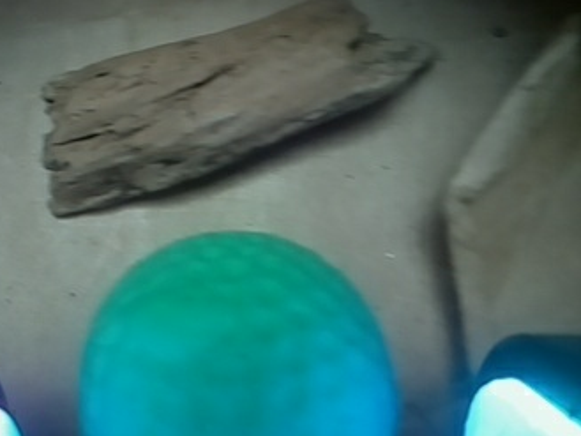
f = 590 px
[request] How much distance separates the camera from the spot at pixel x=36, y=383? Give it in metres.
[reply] 0.086
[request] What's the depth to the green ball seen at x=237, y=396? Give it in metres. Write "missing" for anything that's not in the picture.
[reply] 0.060
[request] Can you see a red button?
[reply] No
